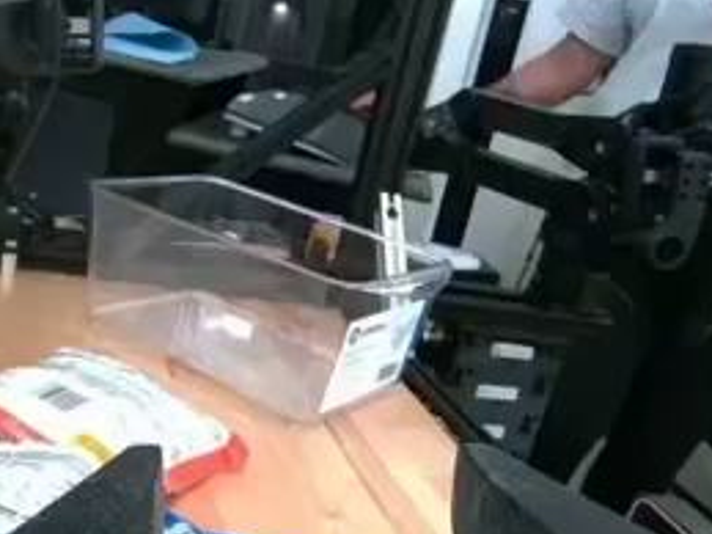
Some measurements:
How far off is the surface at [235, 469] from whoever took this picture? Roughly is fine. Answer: 0.48 m.
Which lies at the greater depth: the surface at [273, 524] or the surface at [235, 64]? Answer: The surface at [235, 64].
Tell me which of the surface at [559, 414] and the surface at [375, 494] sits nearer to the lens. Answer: The surface at [375, 494].
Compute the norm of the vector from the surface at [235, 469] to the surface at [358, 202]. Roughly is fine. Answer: 0.37 m.
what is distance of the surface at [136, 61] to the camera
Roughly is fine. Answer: 1.12 m.
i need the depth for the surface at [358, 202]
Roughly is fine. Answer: 0.81 m.
